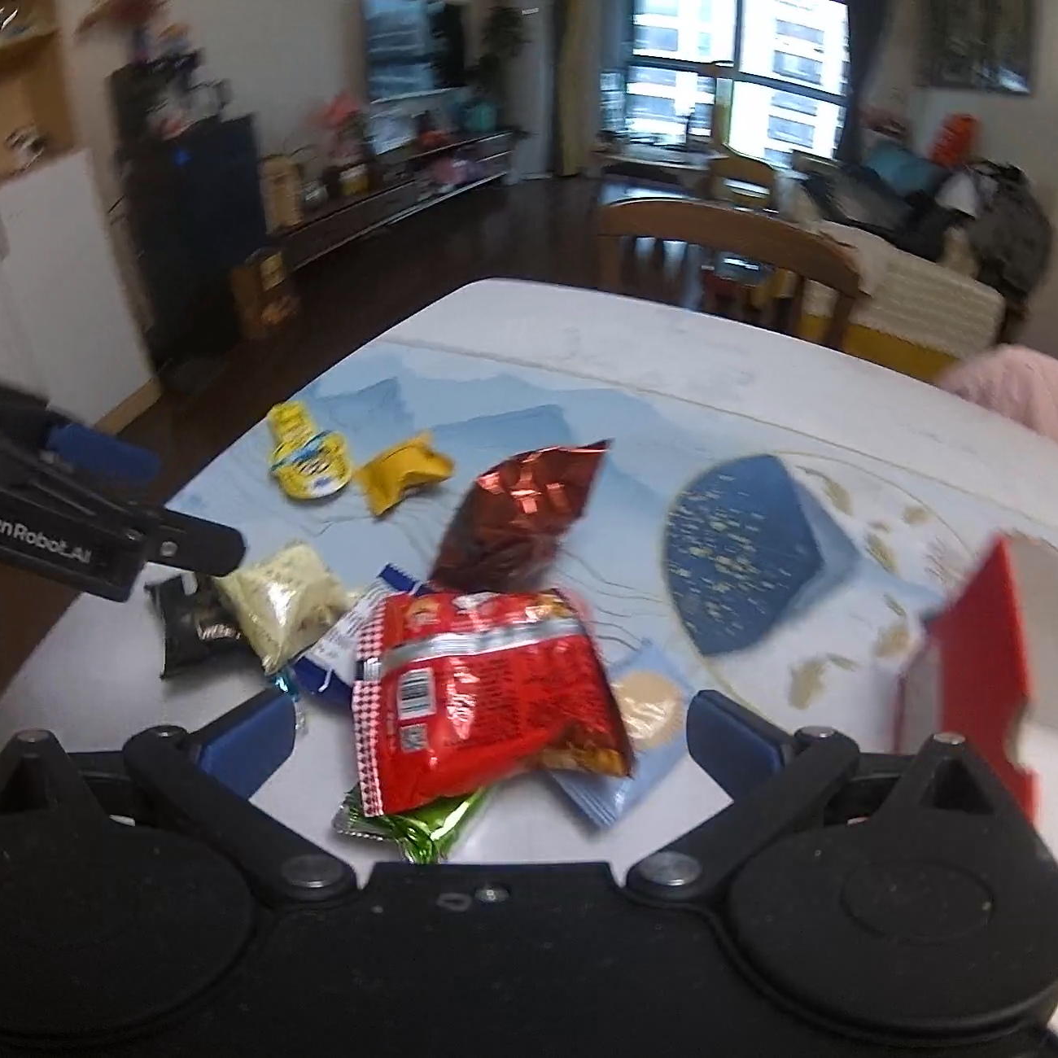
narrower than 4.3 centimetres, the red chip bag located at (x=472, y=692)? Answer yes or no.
no

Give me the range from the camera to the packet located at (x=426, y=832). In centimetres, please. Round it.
21 centimetres

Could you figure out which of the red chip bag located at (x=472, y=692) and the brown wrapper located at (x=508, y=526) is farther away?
the brown wrapper

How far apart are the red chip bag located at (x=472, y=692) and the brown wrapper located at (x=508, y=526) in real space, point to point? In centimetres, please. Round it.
8 centimetres

